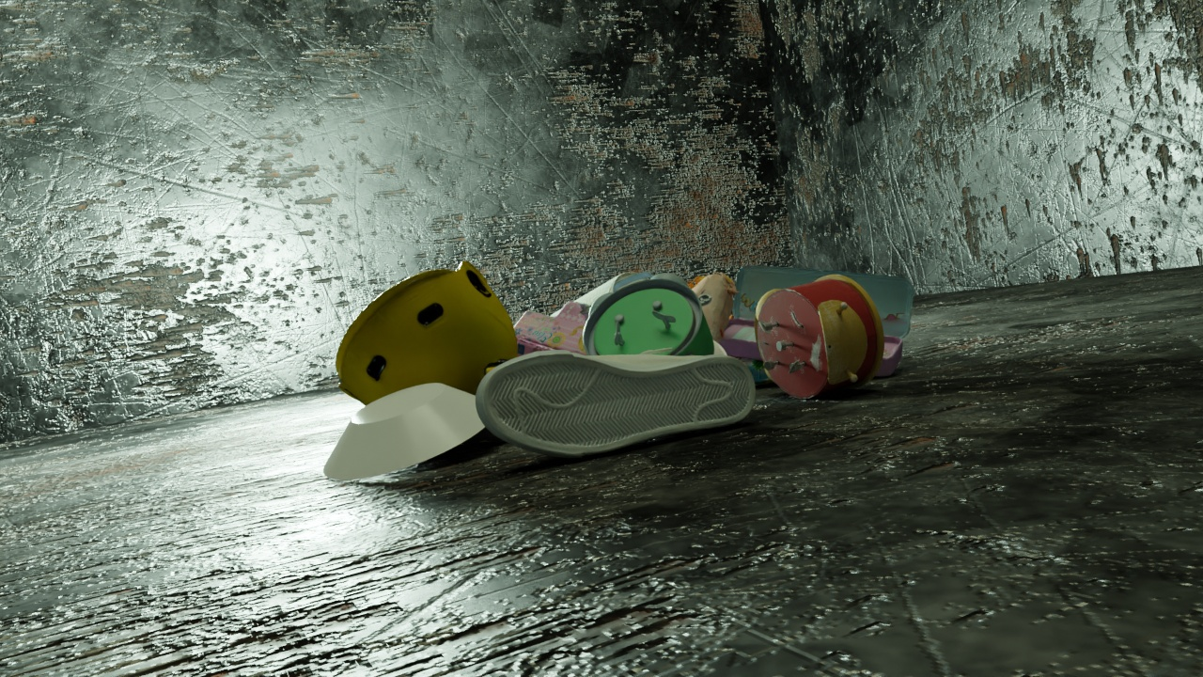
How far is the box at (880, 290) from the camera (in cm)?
101.1
